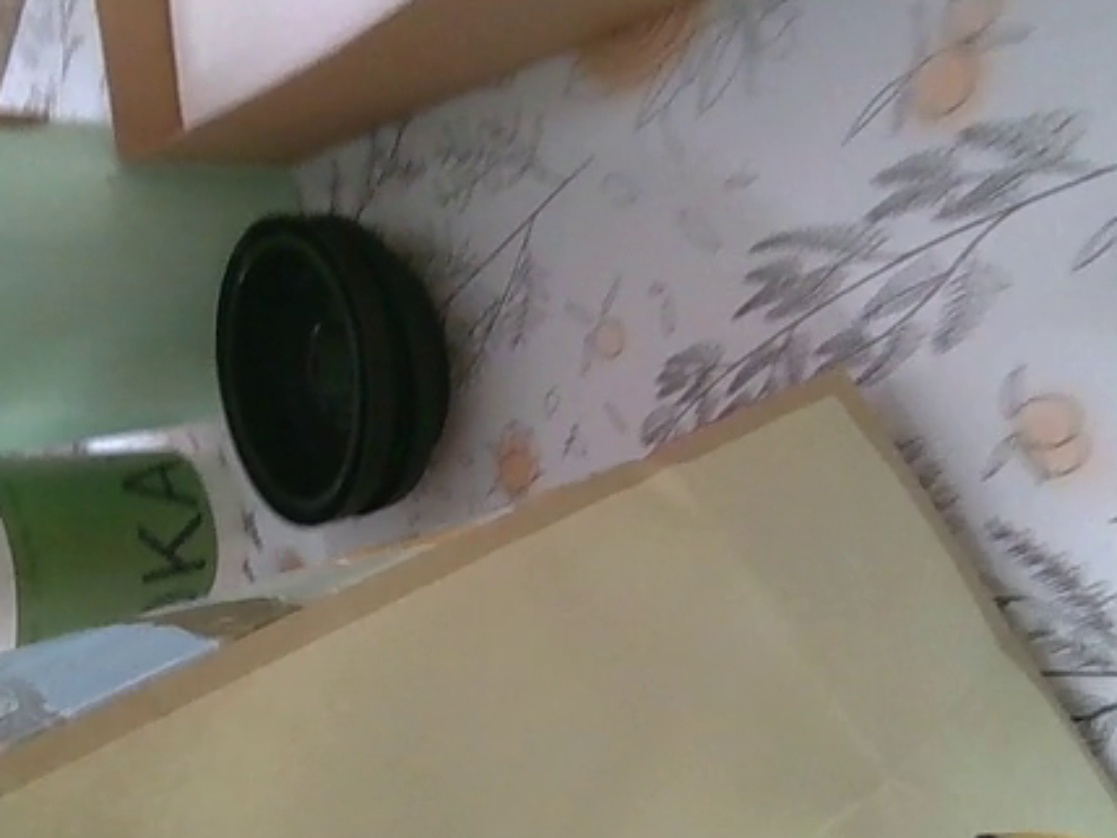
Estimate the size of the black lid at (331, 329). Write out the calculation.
Physical size ≈ 8.5 cm
Edge pixels: (331, 217), (331, 519)
Apparent size = 519 − 217 = 302 px
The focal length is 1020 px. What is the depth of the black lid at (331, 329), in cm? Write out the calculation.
Distance = focal length × physical size / apparent size = 1020 × 8.5 / 302 = 28.7 cm
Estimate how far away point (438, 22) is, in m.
0.200
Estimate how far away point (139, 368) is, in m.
0.323
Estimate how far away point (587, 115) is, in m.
0.236
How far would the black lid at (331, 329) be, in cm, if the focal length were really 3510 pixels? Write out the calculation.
Distance = focal length × physical size / apparent size = 3510 × 8.5 / 302 = 98.8 cm
